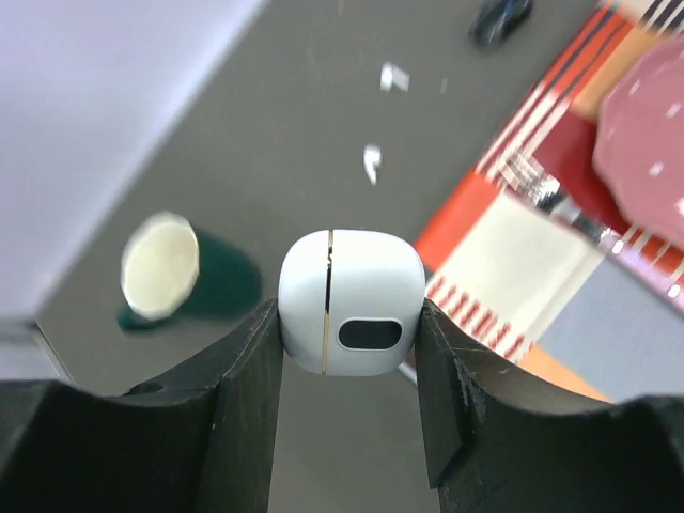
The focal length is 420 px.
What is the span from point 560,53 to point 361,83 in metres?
0.197

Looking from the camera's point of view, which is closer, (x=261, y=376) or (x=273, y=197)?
(x=261, y=376)

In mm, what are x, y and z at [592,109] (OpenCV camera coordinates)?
(208, -125, 351)

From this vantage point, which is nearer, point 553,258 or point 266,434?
point 266,434

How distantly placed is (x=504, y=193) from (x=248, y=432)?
32.6cm

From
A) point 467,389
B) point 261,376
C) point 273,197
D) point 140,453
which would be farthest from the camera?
point 273,197

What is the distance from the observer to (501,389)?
0.075 meters

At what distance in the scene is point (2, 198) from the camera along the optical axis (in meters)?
0.493

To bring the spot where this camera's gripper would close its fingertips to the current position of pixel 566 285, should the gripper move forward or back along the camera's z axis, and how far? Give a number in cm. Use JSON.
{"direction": "forward", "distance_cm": 17.7}

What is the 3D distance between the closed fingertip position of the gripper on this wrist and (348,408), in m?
0.248

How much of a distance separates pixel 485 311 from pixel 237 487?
295 mm

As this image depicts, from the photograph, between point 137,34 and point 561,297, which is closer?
point 561,297

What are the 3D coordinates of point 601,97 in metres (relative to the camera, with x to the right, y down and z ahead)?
(0.215, -0.135, 0.350)

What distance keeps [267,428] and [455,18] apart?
1.504 feet

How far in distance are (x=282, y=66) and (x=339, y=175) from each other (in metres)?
0.182

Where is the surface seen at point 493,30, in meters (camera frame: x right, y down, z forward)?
(0.138, -0.214, 0.390)

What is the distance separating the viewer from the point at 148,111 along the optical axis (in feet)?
1.844

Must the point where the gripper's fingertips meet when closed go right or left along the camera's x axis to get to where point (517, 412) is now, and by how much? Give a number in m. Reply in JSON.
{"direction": "right", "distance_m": 0.022}

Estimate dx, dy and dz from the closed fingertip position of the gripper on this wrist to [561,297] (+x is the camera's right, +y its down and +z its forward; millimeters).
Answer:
(167, 13, 177)

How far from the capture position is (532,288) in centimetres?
33.6

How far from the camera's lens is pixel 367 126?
441 mm

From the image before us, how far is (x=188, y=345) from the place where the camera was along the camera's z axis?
0.456 meters

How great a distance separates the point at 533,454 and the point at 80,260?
0.646m

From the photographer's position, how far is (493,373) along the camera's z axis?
0.084 m

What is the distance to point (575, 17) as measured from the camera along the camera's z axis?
38.4cm

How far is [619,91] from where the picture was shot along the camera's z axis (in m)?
0.333

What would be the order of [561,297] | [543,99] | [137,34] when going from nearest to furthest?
[561,297]
[543,99]
[137,34]
